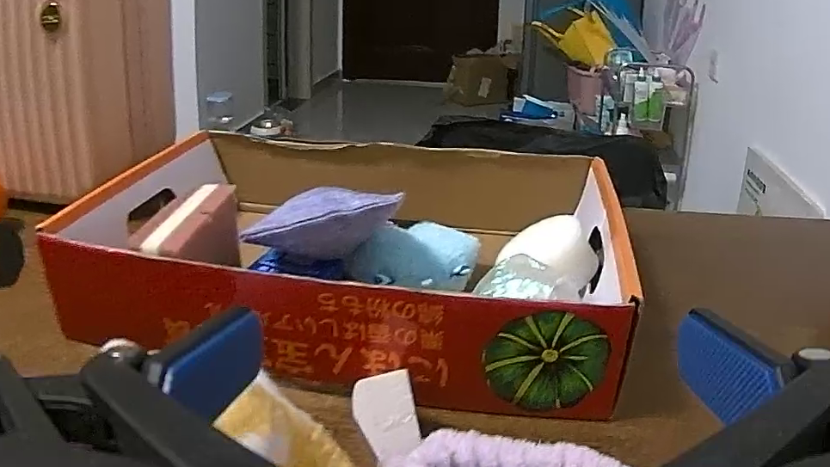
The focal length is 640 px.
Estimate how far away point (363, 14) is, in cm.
479.9
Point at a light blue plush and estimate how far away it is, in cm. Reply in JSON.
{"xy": [434, 257], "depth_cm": 39.4}
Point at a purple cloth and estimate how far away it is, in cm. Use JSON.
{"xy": [324, 223], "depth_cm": 35.3}
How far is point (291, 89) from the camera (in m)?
3.999
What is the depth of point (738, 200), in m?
1.498
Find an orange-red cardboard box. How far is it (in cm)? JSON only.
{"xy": [468, 351], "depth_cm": 29.0}
